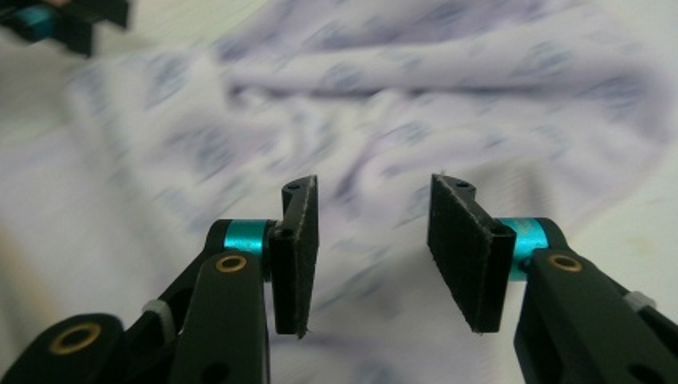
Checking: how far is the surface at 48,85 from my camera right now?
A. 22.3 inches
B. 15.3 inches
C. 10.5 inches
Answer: C.
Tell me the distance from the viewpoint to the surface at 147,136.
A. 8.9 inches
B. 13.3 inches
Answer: A.
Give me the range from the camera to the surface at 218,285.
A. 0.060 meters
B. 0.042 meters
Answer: A.
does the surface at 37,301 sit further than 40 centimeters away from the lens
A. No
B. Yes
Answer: A.
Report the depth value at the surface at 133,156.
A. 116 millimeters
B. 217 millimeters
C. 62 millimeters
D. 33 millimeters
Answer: B.
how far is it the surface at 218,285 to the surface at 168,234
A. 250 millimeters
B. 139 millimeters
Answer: B.
